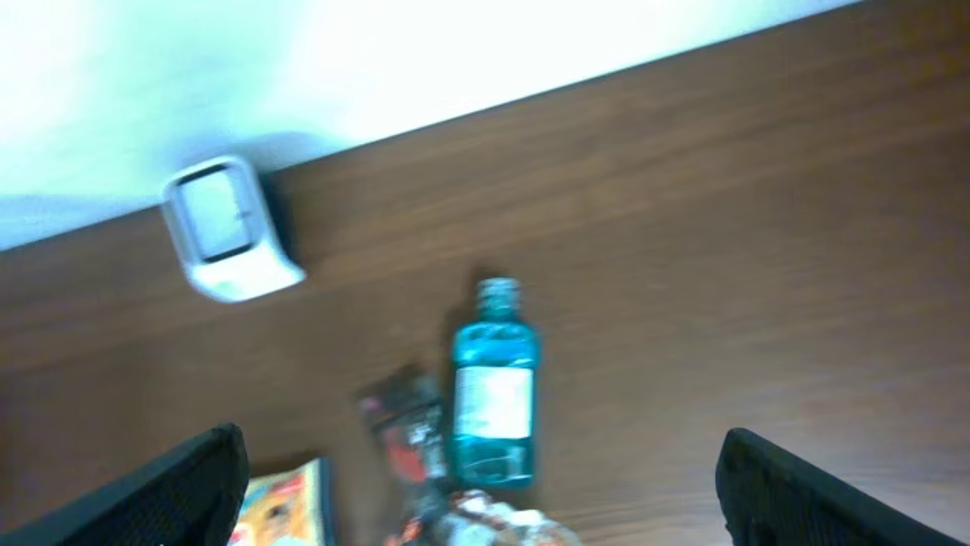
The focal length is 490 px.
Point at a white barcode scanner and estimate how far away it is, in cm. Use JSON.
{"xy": [237, 264], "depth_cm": 46.3}
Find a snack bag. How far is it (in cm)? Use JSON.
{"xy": [284, 513], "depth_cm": 42.9}
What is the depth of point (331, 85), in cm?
44.5
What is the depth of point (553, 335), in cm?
45.3
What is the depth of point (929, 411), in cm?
38.4
